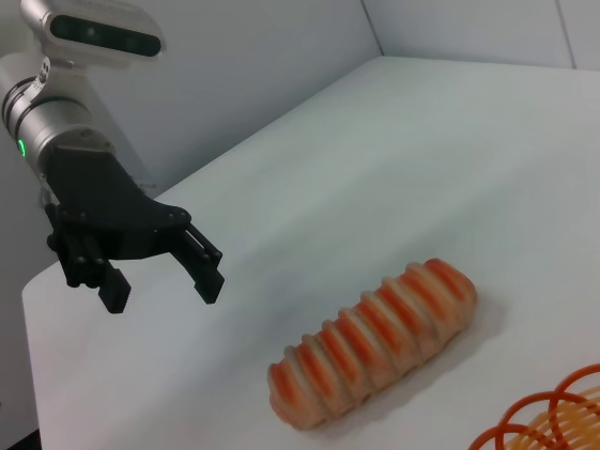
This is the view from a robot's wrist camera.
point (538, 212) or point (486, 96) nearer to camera Point (538, 212) is nearer.
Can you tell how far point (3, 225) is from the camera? Roughly 1017 mm.
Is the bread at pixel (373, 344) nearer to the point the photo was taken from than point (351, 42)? Yes
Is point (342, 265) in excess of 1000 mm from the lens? No
